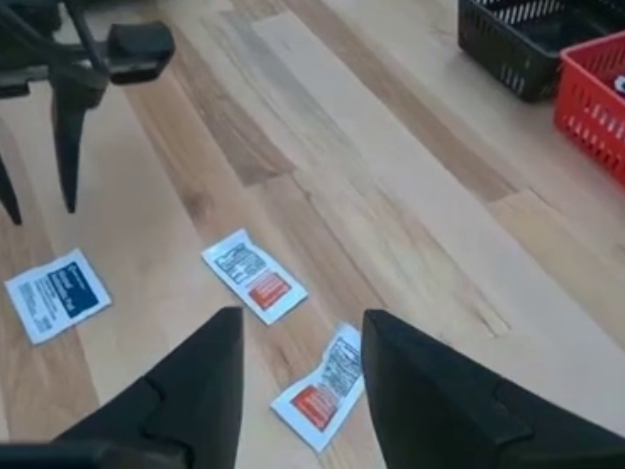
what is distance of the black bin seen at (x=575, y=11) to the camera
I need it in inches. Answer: 20.3
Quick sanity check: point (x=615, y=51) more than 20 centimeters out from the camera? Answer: Yes
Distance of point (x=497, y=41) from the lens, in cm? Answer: 42.6
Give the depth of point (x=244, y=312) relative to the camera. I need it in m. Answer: 0.312
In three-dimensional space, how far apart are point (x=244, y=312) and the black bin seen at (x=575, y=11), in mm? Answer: 417
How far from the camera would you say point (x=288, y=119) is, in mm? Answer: 416
